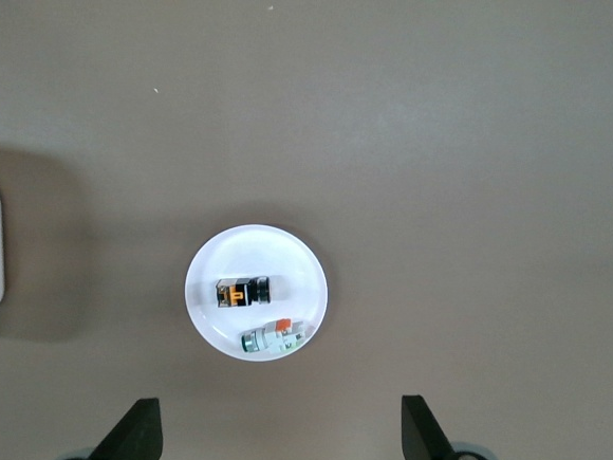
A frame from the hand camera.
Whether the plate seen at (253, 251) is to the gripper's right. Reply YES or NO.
NO
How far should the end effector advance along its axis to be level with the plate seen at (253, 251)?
Around 37.3 cm to go.
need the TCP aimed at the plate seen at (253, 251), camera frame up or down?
That's a move up.
